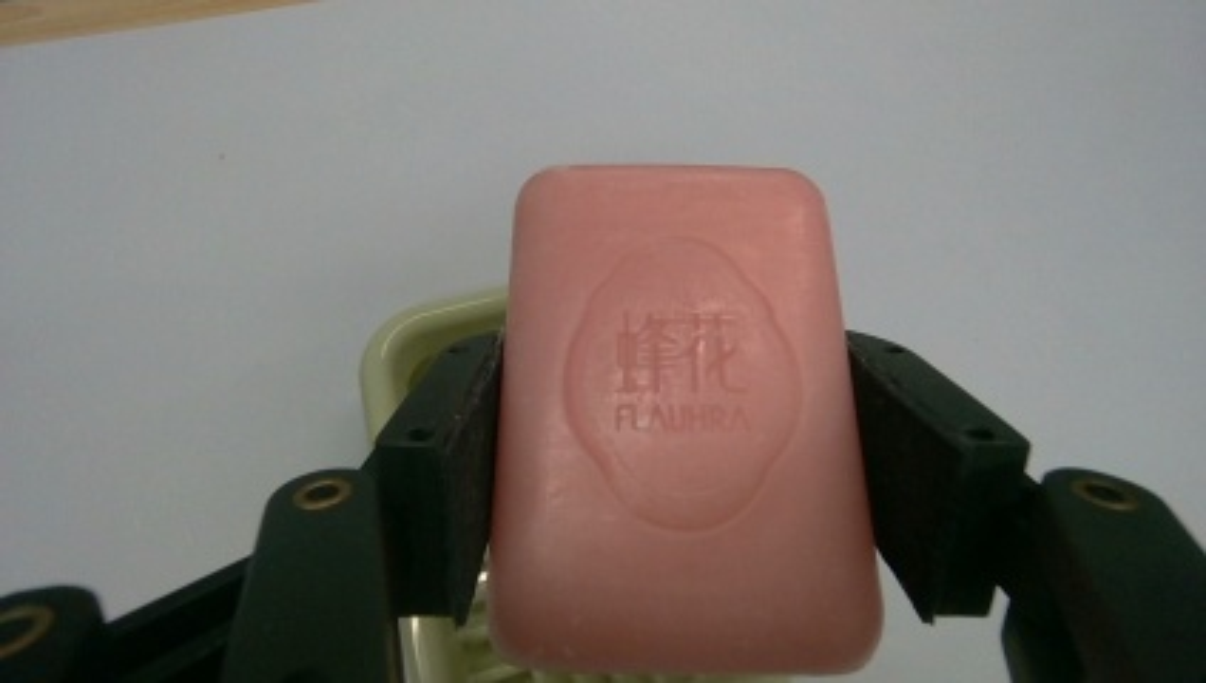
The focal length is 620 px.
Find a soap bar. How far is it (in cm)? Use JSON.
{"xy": [684, 547], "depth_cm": 7.4}
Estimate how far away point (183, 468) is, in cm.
17.3
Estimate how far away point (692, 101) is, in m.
0.27
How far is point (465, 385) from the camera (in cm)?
8.0
